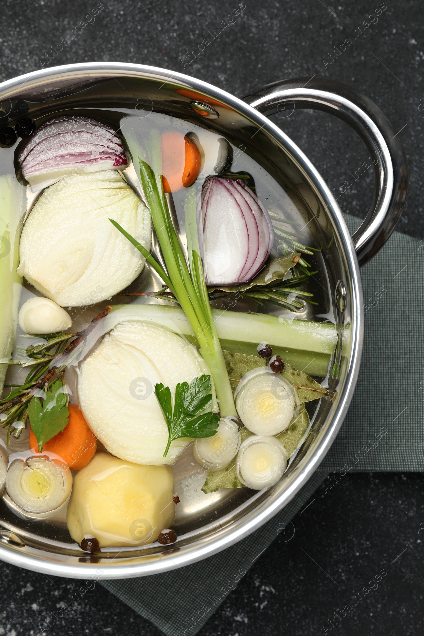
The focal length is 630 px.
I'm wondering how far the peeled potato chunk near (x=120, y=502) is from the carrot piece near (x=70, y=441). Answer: About 4.0 centimetres apart.
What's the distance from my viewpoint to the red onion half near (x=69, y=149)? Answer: 32.9 centimetres from the camera.
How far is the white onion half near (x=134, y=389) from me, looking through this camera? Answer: I'd say 32.8 centimetres.
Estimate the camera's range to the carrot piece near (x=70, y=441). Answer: Roughly 32.1 centimetres from the viewpoint.
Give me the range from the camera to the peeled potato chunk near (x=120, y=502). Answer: 31.4 centimetres, roughly.
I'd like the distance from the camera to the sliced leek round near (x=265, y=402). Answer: Its depth is about 32.5 centimetres.
